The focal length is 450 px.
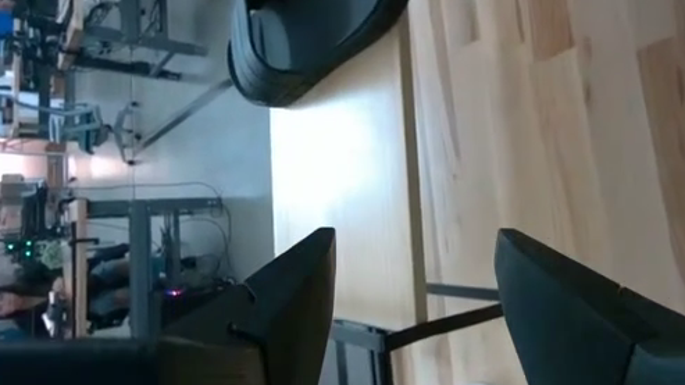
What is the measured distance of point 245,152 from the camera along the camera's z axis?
113.46 inches

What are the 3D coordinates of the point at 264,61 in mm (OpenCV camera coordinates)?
(-68, -116, 401)

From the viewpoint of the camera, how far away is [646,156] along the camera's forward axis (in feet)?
1.033

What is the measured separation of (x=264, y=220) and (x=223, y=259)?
25.41 inches

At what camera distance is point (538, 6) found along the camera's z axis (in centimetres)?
38.1

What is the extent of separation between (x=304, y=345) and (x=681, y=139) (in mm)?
336

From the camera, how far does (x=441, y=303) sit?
490 millimetres

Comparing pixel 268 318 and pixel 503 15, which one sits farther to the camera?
pixel 503 15

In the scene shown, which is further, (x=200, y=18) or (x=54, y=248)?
(x=200, y=18)

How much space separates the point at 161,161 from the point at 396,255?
4.242 metres

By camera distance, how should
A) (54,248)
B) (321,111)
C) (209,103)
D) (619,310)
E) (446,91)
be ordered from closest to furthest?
(619,310) < (321,111) < (446,91) < (54,248) < (209,103)

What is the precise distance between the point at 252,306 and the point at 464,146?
415 mm

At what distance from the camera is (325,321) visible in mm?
93

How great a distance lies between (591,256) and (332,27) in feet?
0.908

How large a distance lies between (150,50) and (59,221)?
4.946 ft

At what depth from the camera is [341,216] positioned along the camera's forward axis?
0.373 meters

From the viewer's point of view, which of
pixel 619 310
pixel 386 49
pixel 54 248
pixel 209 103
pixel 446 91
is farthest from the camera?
pixel 209 103

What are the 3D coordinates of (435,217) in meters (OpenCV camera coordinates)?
(0.103, 0.027, 0.491)

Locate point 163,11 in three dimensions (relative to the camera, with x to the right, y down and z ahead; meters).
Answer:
(-1.346, -1.367, 3.457)

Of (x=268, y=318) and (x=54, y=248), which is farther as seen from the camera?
(x=54, y=248)

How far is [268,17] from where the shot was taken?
40.0 centimetres

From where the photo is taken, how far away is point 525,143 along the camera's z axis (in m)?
0.396

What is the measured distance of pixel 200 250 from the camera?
3204mm
